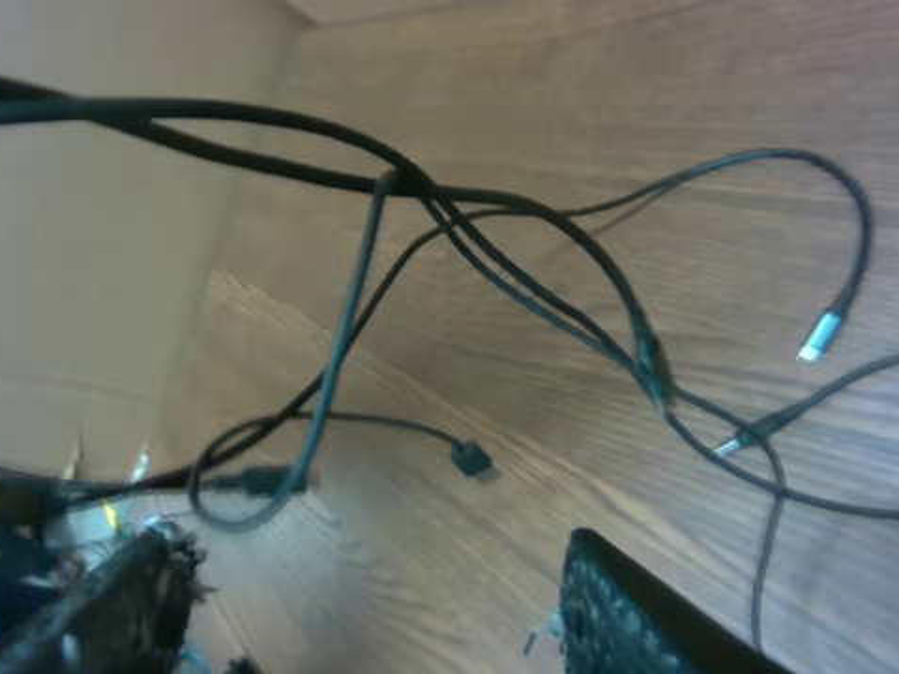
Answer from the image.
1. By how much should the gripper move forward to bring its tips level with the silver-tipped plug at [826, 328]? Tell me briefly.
About 0.242 m, forward only.
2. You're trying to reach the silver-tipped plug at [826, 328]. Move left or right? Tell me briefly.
Right, that's it.
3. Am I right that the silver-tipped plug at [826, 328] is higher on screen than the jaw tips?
Yes.
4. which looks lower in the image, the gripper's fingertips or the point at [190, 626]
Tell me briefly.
In the image, the point at [190, 626] appears lower than the gripper's fingertips.
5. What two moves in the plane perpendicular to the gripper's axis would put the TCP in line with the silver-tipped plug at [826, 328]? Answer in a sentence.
You'd move 0.248 m right and 0.068 m down.
